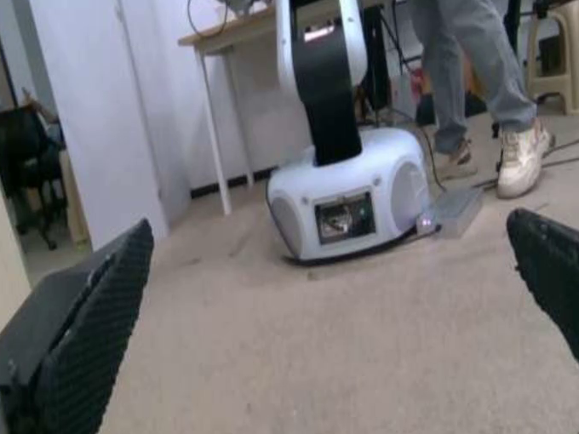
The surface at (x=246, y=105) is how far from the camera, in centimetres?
about 199.9cm
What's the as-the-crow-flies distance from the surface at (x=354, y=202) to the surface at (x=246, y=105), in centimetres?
about 106.4cm
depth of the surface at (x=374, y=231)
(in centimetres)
about 107.3cm
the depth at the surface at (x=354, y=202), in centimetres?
about 107.5cm
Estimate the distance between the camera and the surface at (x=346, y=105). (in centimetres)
about 108.5cm
